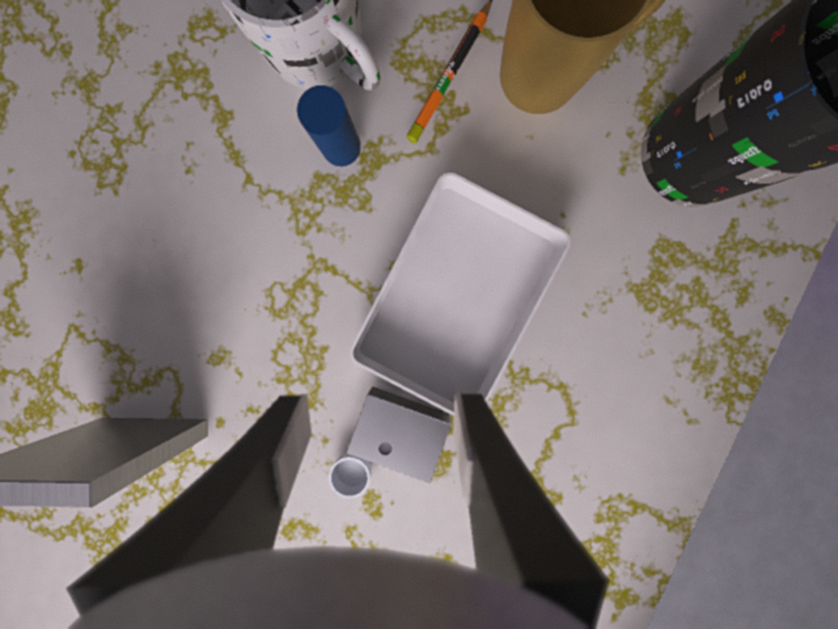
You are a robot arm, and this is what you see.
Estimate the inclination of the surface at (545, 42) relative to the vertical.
1°
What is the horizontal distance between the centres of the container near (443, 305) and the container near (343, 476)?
15.3 cm
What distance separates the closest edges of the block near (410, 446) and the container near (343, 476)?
0.5 cm
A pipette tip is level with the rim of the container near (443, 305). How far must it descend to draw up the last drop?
3.1 cm
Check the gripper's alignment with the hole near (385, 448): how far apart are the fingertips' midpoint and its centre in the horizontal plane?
6.9 cm
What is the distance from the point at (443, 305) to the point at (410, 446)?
10.5 cm
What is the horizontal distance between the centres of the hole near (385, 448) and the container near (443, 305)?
11.8 cm
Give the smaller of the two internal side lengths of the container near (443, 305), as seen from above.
9.7 cm
